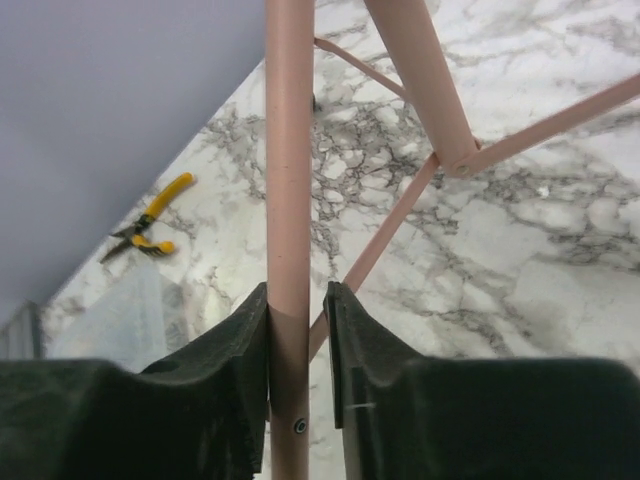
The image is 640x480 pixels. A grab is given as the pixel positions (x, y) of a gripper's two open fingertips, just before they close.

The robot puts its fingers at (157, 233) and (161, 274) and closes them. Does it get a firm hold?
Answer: Yes

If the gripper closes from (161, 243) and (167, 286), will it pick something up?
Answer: No

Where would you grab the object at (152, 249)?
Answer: [[145, 263], [159, 240]]

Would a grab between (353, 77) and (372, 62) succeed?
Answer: Yes

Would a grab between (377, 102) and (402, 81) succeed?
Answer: No

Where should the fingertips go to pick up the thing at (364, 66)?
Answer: [[351, 79], [373, 60]]

